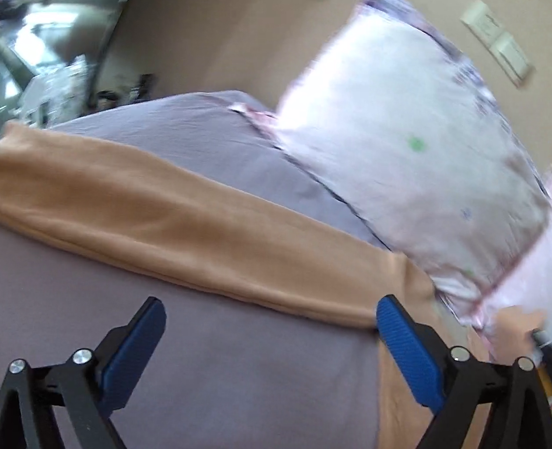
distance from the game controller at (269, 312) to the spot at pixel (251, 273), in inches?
The camera can't see the game controller from here.

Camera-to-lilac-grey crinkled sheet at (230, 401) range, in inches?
~5.0 in

